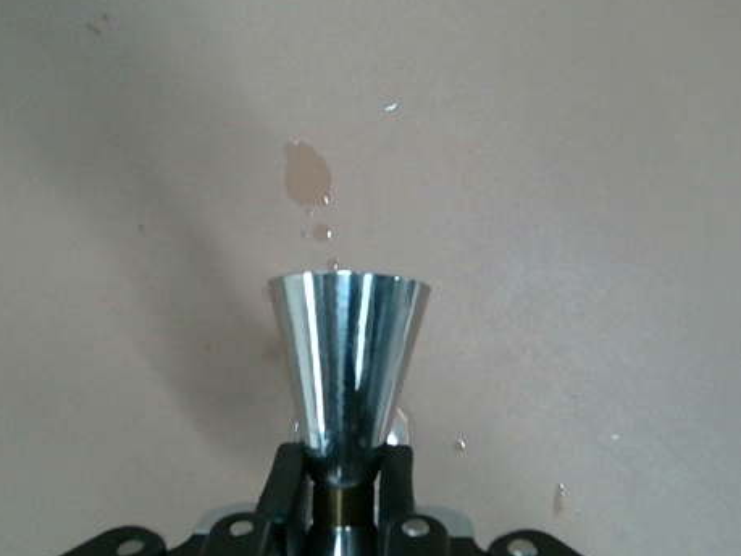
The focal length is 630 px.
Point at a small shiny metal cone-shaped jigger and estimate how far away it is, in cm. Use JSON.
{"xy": [347, 324], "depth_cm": 13.7}
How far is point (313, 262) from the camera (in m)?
0.336
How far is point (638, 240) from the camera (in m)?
0.344
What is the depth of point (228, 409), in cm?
35.0
